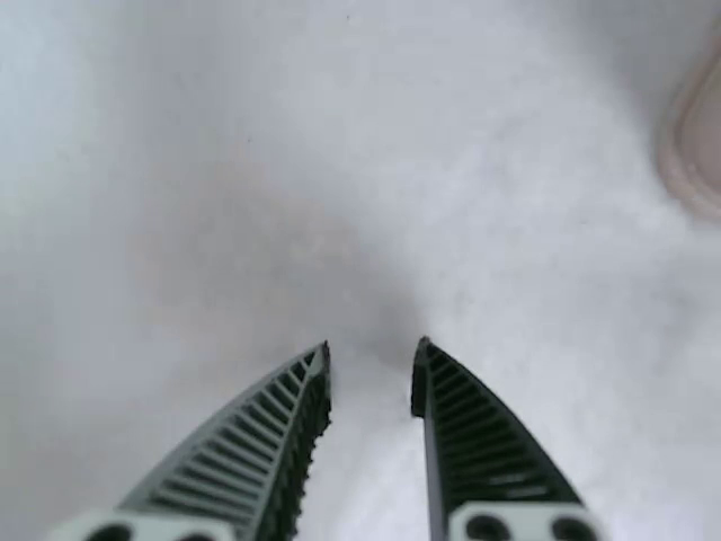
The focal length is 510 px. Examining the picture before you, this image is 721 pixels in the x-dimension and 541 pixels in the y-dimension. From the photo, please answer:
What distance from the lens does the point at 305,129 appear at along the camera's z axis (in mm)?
135

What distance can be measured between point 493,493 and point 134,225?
114 millimetres

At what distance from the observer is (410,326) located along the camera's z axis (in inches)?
5.30

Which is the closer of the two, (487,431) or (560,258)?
(487,431)

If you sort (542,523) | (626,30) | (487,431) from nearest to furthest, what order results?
(542,523)
(487,431)
(626,30)

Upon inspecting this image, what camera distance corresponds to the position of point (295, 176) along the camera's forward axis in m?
0.136

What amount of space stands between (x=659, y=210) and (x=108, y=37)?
152 mm

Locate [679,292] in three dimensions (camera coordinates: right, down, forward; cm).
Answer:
(7.9, 0.5, 12.7)

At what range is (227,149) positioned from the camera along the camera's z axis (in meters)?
0.138

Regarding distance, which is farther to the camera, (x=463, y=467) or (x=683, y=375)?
(x=683, y=375)

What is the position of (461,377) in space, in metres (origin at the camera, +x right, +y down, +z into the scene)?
(0.021, 0.022, 0.107)

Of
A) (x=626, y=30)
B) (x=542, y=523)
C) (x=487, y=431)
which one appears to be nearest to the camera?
(x=542, y=523)

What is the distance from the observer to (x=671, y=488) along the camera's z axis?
0.129 meters

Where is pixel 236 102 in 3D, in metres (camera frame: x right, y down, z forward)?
(-0.033, -0.045, 0.137)

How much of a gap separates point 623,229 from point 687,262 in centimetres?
1.7

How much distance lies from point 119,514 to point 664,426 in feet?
0.408

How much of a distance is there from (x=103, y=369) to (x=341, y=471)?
0.073 metres

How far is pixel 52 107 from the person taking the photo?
142 millimetres

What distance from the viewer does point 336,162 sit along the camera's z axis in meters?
0.135

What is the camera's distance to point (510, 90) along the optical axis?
12.9 cm

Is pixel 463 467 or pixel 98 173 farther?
pixel 98 173

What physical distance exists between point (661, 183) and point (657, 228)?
0.011 meters

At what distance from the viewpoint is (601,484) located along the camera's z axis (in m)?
0.131
